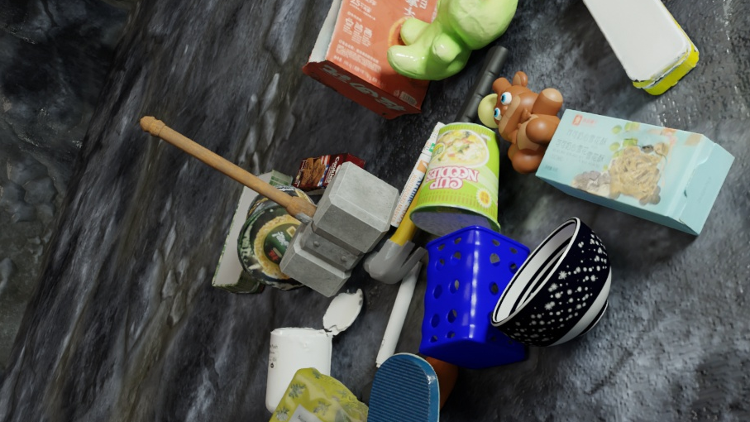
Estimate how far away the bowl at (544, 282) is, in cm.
66.7
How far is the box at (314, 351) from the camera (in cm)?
95.9
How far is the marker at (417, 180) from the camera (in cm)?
98.1
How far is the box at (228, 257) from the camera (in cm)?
127.0
